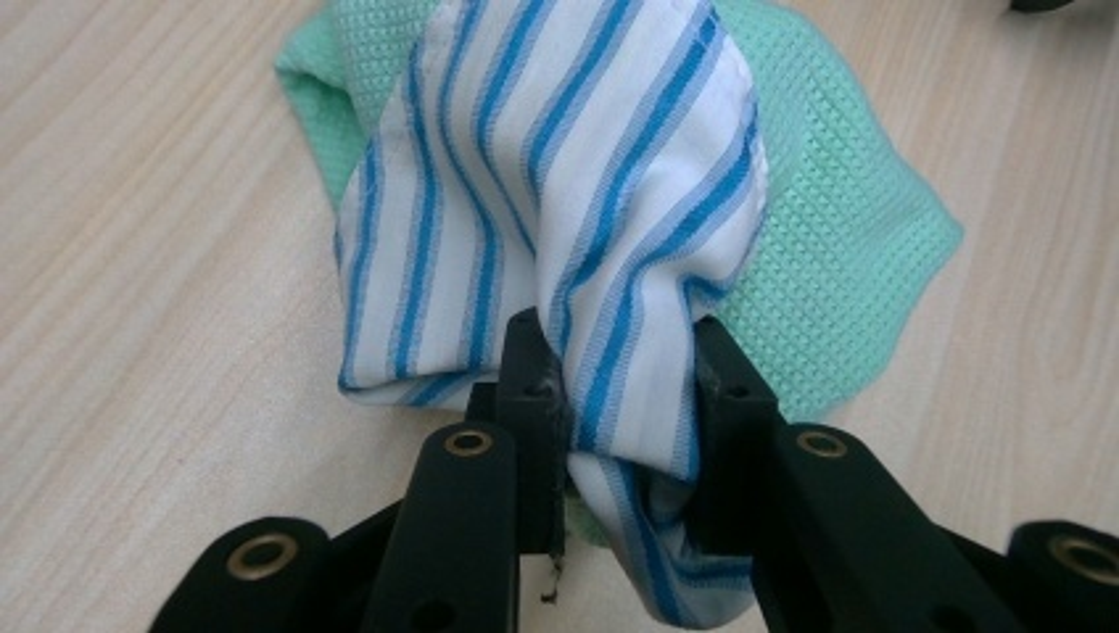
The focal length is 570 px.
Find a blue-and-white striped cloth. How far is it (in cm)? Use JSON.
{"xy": [558, 191], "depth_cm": 8.3}
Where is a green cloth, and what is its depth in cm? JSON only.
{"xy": [861, 233], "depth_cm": 10.3}
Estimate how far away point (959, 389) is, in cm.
15.6
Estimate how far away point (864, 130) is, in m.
0.102
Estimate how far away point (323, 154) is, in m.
0.145
